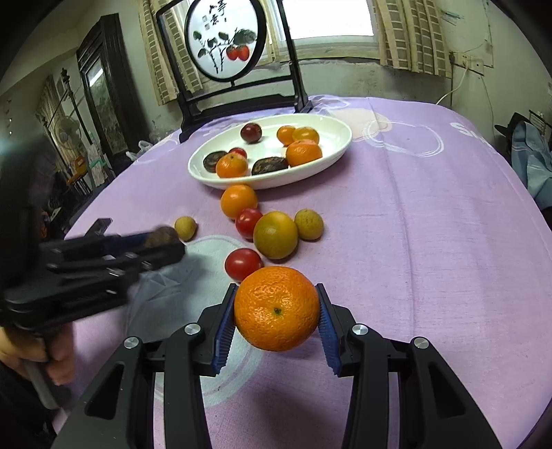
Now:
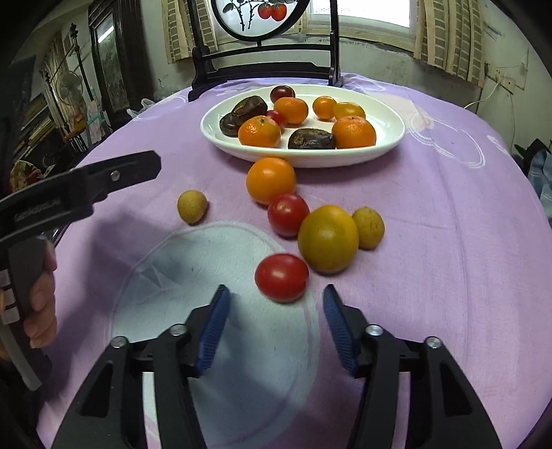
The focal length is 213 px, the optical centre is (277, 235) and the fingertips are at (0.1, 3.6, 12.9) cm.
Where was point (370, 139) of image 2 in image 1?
[315, 156]
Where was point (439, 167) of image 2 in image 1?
[387, 165]
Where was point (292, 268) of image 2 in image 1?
[248, 257]
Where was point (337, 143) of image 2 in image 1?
[288, 164]
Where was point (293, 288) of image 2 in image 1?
[250, 271]
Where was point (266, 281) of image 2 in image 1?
[231, 268]
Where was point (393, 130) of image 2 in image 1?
[341, 142]
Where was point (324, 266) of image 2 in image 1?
[272, 255]
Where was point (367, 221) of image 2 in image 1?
[303, 218]
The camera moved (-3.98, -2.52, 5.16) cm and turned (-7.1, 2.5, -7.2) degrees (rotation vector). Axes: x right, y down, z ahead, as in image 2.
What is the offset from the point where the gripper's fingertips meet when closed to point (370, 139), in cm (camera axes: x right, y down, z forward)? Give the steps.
Match in image 1: (315, 156)
Lens distortion: too large to triangulate
Estimated depth ≈ 17.1 cm
Right of the camera ≈ 8.7 cm
Down from the camera ≈ -8.9 cm
From the fingertips = (right, down, depth) - fingertips = (8.7, -8.9, 17.1) - (0.1, 3.6, 12.9) = (8.6, -12.5, 4.2) cm
Between the fingers? no
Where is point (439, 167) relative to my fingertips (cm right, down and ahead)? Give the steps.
Match in image 1: (387, 165)
Lens distortion: too large to triangulate
Estimated depth ≈ 18.8 cm
Right of the camera ≈ 19.1 cm
Down from the camera ≈ -8.0 cm
From the fingertips = (right, down, depth) - fingertips = (19.1, -8.0, 18.8) - (0.1, 3.6, 12.9) = (19.0, -11.6, 5.9) cm
Between the fingers? no
